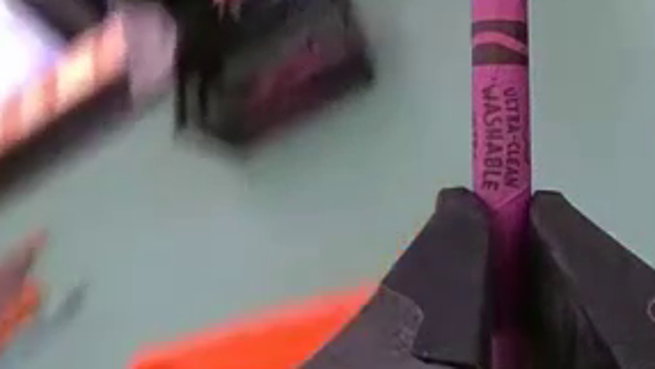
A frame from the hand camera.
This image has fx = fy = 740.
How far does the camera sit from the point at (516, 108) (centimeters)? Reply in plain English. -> In camera coordinates, the point at (516, 108) has a depth of 10.3 cm.
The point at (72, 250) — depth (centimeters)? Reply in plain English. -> The depth of the point at (72, 250) is 60.2 cm.
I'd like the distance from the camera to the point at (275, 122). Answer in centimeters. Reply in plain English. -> The distance between the lens and the point at (275, 122) is 55.8 cm.
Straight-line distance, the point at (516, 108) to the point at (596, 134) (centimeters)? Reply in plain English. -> From the point at (516, 108) to the point at (596, 134) it is 34.7 cm.
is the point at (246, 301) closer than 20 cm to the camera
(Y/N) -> N.
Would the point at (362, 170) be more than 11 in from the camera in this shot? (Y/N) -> Y.
